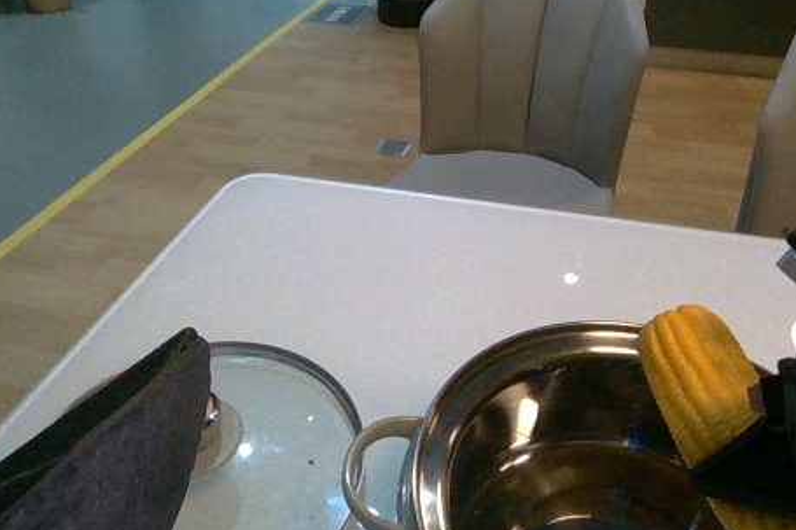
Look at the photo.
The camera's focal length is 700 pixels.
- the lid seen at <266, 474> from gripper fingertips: 43.8 cm
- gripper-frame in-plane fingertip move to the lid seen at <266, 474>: 12.3 cm to the left / 33.4 cm down
